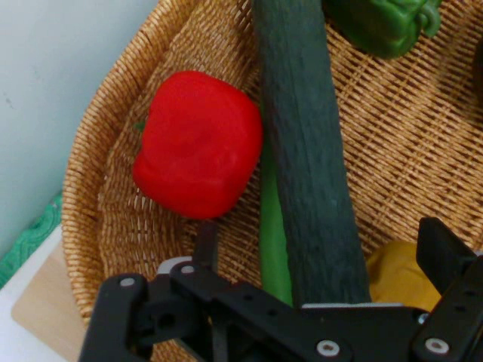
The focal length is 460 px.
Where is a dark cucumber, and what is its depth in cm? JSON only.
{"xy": [306, 151], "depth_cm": 21.6}
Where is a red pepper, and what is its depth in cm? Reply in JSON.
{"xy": [198, 143], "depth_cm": 22.9}
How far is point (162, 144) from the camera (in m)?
0.231
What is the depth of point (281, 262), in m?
0.244
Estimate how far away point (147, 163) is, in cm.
23.5
